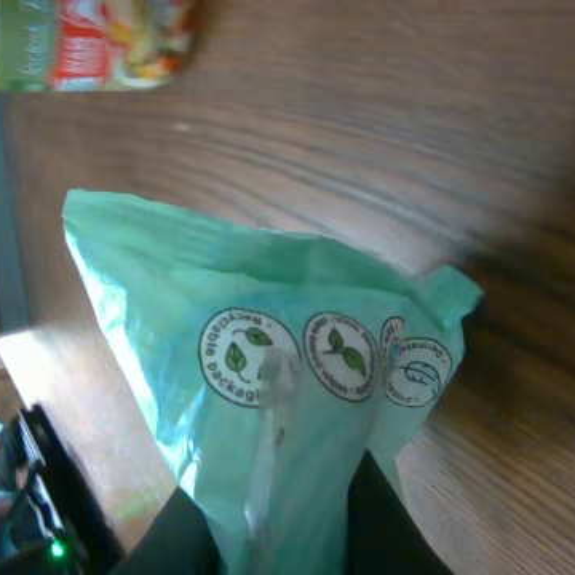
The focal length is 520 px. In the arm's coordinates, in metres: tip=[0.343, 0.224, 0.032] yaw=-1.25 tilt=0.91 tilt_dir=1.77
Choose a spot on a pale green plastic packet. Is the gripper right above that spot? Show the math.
Pale green plastic packet: pixel (286, 345)
Spot straight below the gripper: (424, 401)
Error right in the image ≈ 0.008 m, after correcting for the viewing angle (in raw pixels, the point is left of the landing spot)
Error up in the image ≈ 0.031 m
Image right, in the arm's axes = (cos(yaw), sin(yaw)) = (cos(-1.25), sin(-1.25)) = (0.315, -0.949)
Image up, in the arm's axes = (-sin(yaw), cos(yaw)) = (0.949, 0.315)
Move = error right * image right + error up * image up = 0.008 * (0.315, -0.949) + 0.031 * (0.949, 0.315) = (0.032, 0.002) m
Goal = tip + move = (0.343, 0.224) + (0.032, 0.002) = (0.375, 0.226) m
Distance to move = sqrt(0.032^2 + 0.002^2) = 0.032 m
Lined up (within 0.02 m)? 0.032 >= 0.02, so no
